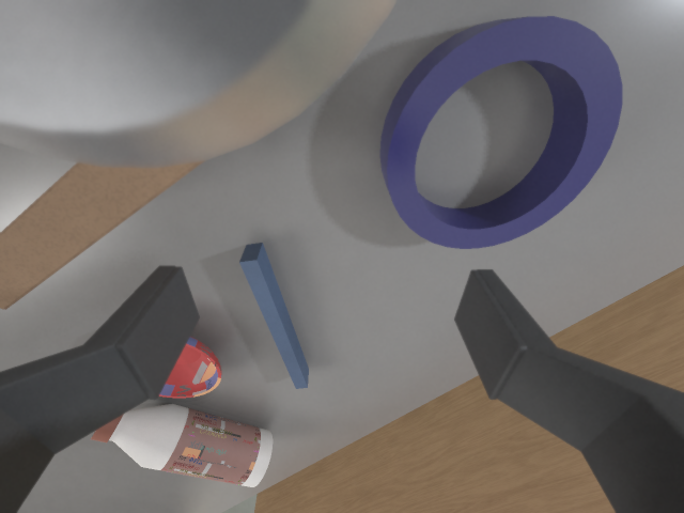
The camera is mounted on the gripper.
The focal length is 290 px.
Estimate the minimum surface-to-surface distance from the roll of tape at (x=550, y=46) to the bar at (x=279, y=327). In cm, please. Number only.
8.5
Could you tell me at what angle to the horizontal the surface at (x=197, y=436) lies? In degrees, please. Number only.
80
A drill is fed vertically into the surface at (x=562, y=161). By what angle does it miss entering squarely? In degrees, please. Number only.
90
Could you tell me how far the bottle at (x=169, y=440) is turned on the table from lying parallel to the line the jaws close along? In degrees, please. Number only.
37
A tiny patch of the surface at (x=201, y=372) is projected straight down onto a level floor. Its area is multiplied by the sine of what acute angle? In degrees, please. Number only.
55
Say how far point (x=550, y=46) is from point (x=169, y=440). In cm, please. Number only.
37.8
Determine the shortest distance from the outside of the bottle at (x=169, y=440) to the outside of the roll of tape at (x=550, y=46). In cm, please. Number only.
28.7
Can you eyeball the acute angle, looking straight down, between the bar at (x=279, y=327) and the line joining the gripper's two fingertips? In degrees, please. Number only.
81
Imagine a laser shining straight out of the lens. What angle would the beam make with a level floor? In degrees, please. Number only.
53
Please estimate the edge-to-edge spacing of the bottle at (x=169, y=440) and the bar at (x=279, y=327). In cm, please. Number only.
10.6
